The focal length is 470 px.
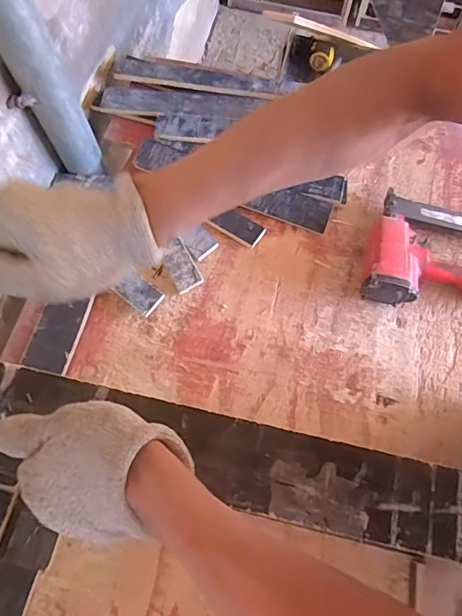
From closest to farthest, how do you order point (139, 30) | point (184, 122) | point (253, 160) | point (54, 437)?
point (253, 160) → point (54, 437) → point (184, 122) → point (139, 30)

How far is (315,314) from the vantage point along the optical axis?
2.755ft

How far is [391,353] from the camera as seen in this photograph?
0.82 meters

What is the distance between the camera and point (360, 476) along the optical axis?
0.38 metres

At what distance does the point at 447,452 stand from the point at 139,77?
3.084 ft

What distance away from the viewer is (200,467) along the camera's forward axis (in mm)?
384

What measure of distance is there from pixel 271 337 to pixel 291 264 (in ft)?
0.47

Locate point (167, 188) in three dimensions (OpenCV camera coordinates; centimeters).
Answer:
(-4.2, -8.1, 31.1)

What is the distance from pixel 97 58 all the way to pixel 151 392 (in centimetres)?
73.8

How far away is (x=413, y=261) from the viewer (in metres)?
0.82

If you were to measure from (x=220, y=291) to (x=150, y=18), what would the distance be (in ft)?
2.78

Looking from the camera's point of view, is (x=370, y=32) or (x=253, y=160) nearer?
(x=253, y=160)

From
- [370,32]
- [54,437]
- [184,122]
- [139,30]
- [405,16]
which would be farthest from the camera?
[370,32]

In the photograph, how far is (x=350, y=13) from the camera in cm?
187.8

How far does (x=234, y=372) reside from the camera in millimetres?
811

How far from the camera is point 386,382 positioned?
805mm

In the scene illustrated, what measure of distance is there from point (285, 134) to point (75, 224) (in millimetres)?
151

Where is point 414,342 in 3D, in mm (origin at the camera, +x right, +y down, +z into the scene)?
(324, 58, 828)

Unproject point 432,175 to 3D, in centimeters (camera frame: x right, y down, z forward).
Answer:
(43.4, -28.3, 94.9)

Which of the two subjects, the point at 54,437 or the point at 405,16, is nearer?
the point at 54,437

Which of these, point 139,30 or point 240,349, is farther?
point 139,30

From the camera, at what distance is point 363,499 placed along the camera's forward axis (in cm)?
37.8

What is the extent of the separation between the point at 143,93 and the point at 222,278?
0.46 meters
